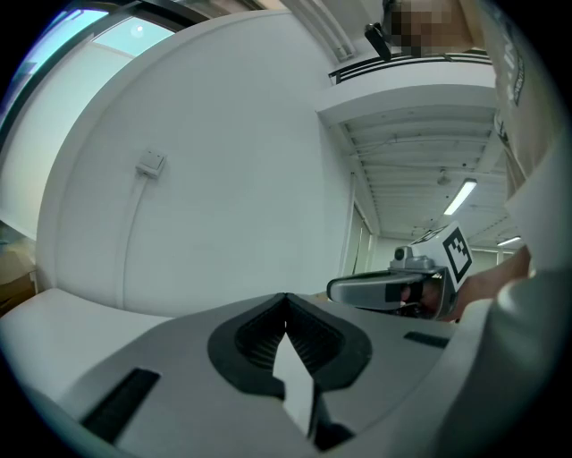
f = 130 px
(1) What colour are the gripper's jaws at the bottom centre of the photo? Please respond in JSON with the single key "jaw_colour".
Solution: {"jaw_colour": "black"}
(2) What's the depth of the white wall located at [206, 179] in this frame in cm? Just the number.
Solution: 47.4
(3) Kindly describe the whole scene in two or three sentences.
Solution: The scene is a bright indoor space with white walls, a high ceiling with strip lights, and an upper level with a dark railing. A gripper occupies the foreground, and a socket-like fitting is mounted on the wall to the left. At the right, a person in a light-coloured top is partly visible, next to a grey and white device with a black-and-white square marker.
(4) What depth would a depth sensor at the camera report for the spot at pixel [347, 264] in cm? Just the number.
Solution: 252.0
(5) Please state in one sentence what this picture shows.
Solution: The picture is a wide-angle view over a gripper inside a white-walled room, with a person at the right beside a handheld device bearing a black-and-white marker.
